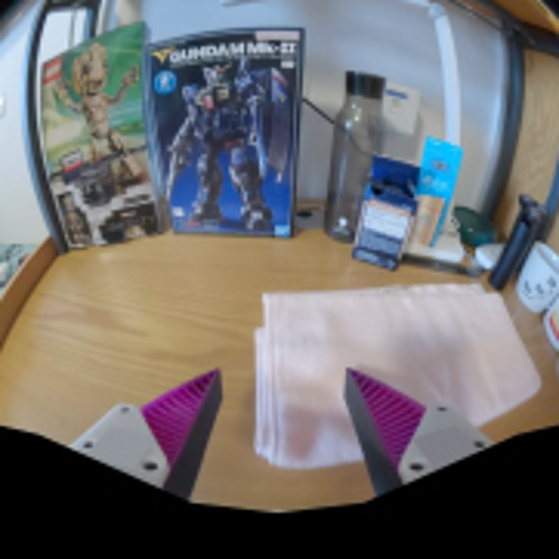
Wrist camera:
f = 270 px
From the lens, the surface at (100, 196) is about 13.5 in away.
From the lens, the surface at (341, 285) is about 13.5 in away.
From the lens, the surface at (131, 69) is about 9.5 in away.
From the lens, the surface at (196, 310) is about 12.0 in away.
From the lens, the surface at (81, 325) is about 10.7 in away.
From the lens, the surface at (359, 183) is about 13.6 in away.
